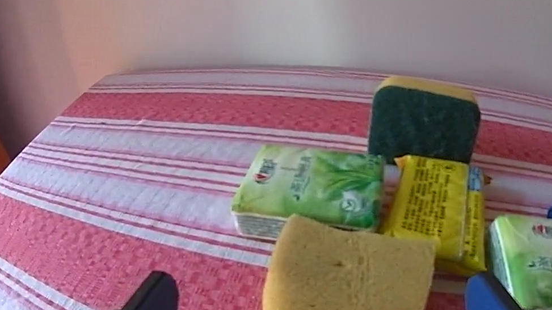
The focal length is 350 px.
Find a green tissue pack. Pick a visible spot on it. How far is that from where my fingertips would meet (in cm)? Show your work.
Where the fingertips would meet: at (319, 267), depth ≈ 13.1 cm
Green tissue pack: at (335, 188), depth ≈ 16.9 cm
Forward = object depth - fingertip depth = 16.9 - 13.1 = 3.8 cm
Right of the fingertips ≈ 0.8 cm
Down from the fingertips ≈ -2.9 cm
Straight-line distance = sqrt(forward^2 + right^2 + down^2) = sqrt(3.8^2 + 0.8^2 + (-2.9)^2) = 4.8 cm
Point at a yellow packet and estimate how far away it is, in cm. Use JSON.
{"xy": [439, 195], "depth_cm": 17.4}
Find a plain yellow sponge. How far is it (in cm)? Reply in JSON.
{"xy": [351, 293], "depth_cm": 13.0}
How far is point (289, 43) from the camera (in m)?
0.339
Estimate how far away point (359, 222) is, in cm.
15.6
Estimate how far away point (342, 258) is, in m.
0.139
